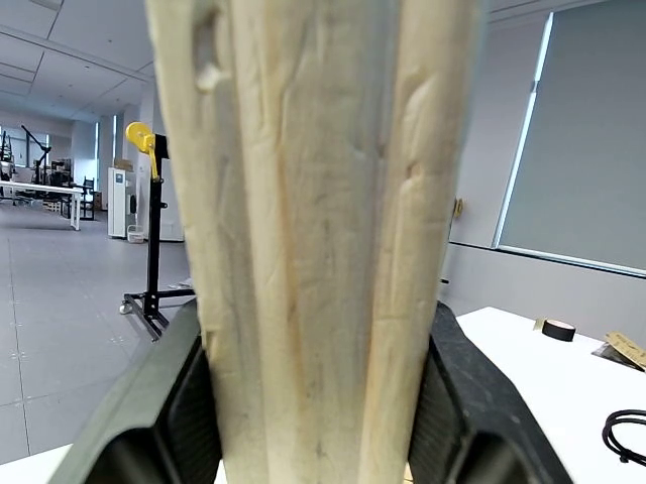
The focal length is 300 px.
[request] Between the point at (556,335) and the point at (333,460), which is at greater depth?
[reply] It would be the point at (556,335).
[request] Please tell me the depth of the point at (254,417) as seen from the camera.
[reply] 68 mm or so.
[request] Can you estimate how far the point at (390,374) is from the point at (254,417)?
[reply] Just about 32 mm.
[request] what is distance of the point at (390,374) to the camera
[reply] Depth: 65 mm.
